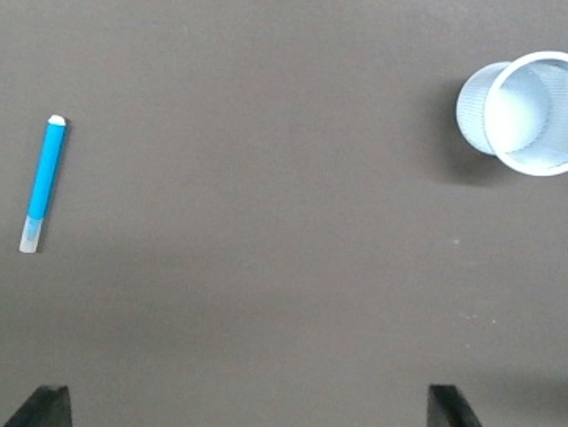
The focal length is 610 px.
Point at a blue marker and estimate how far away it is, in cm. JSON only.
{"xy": [55, 126], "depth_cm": 55.5}
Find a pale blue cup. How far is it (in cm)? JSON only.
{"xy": [532, 110], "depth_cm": 52.4}
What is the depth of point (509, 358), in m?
0.578
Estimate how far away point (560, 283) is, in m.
0.563
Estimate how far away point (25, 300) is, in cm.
59.5
